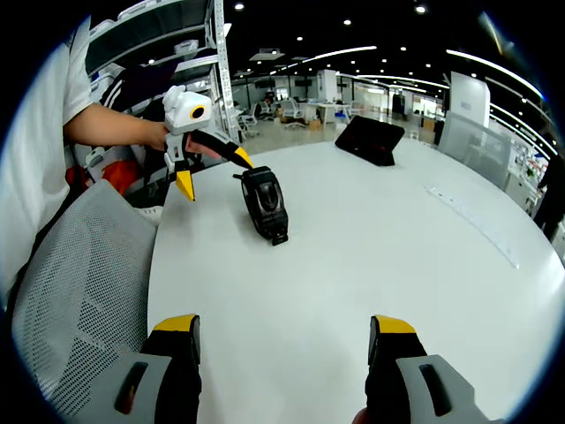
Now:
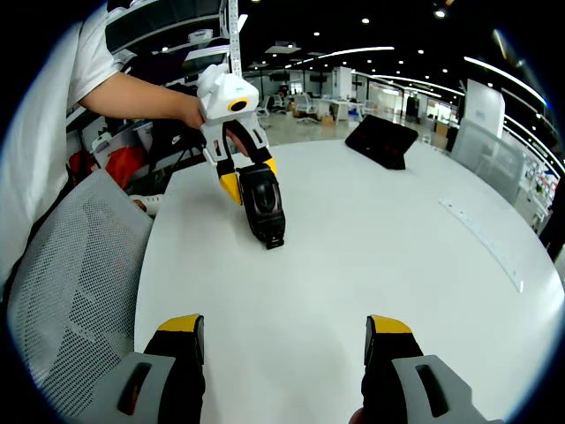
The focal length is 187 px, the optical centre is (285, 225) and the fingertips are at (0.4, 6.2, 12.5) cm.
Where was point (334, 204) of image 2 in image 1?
[329, 201]
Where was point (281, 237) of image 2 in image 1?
[285, 233]
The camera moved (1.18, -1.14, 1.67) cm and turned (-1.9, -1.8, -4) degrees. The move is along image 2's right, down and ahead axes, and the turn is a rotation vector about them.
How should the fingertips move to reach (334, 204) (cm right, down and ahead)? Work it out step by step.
Same point in image 1: (329, 201)
Lens distortion: small
Corrected for the turn = (329, 201) rotated by (1.9, 1.8, 4) degrees = (337, 198)
Disparity in y = 198 - 204 = -6 px, too small to triangulate
Estimated depth ~ 30.7 cm
Right of the camera ~ 8.3 cm
Down from the camera ~ -3.5 cm
Offset = (right, down, depth) - fingertips = (8.3, -3.5, 30.7) - (0.4, 6.2, 12.5) = (7.9, -9.7, 18.2) cm
Is that point where the fingertips would close? no
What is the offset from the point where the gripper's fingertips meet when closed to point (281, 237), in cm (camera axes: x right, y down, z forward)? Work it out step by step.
Same point in image 1: (285, 233)
Lens distortion: too large to triangulate
Estimated depth ~ 23.5 cm
Right of the camera = (x - centre x) * depth / focal length = (281 - 285) * 23.5 / 187 = -0.5 cm
Down from the camera = (y - centre y) * depth / focal length = (237 - 225) * 23.5 / 187 = 1.5 cm
Offset = (right, down, depth) - fingertips = (-0.5, 1.5, 23.5) - (0.4, 6.2, 12.5) = (-0.9, -4.7, 11.0) cm
Is that point where the fingertips would close? no
